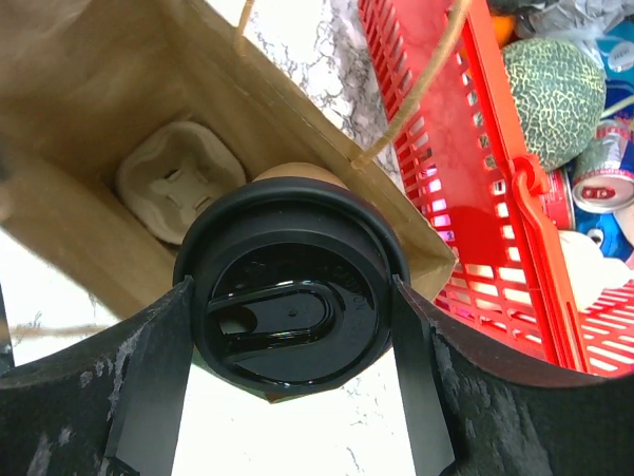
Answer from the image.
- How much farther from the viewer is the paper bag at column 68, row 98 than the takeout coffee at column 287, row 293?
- Taking the takeout coffee at column 287, row 293 as the reference, the paper bag at column 68, row 98 is farther away by 10.8 cm.
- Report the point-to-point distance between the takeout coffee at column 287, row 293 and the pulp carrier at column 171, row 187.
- The vector from the takeout coffee at column 287, row 293 to the pulp carrier at column 171, row 187 has a length of 31.2 cm.
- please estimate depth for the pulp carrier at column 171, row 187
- The pulp carrier at column 171, row 187 lies at roughly 41.1 cm from the camera.
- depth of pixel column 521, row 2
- Pixel column 521, row 2 has a depth from the camera of 34.6 cm.
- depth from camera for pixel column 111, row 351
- Pixel column 111, row 351 has a depth from the camera of 8.4 cm.
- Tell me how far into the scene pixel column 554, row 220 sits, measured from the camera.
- Seen from the camera, pixel column 554, row 220 lies at a depth of 39.4 cm.
